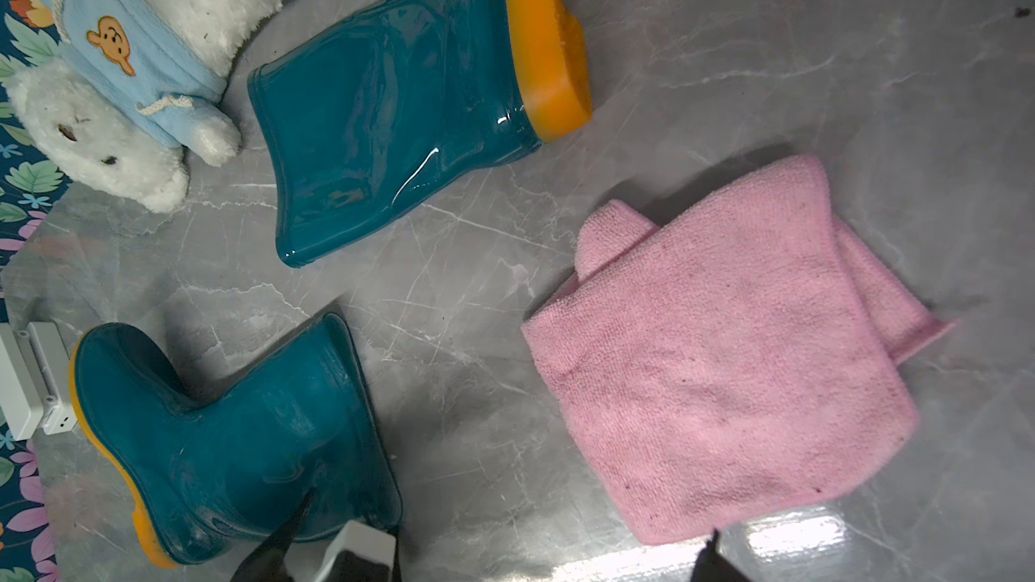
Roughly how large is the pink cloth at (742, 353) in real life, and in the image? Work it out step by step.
Physical size ≈ 15.8 cm
Edge pixels: (663, 228), (833, 496)
Size in pixels = sqrt((833 - 663)^2 + (496 - 228)^2) = 317 px
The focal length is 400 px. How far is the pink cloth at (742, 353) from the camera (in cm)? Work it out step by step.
Distance = focal length * physical size / size in pixels = 400 * 15.8 / 317 = 19.9 cm
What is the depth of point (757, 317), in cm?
21.9
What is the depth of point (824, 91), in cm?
21.4
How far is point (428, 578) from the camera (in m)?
0.327
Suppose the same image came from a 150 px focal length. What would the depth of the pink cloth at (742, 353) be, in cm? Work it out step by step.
Distance = focal length * physical size / size in pixels = 150 * 15.8 / 317 = 7.5 cm
